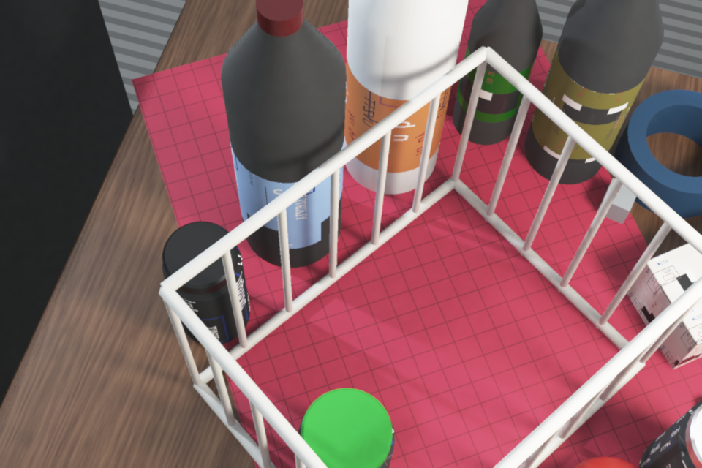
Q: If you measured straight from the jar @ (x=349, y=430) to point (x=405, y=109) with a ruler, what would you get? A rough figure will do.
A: 23 cm
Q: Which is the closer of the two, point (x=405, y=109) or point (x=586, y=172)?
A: point (x=405, y=109)
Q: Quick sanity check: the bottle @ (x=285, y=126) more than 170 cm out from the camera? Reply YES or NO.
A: NO
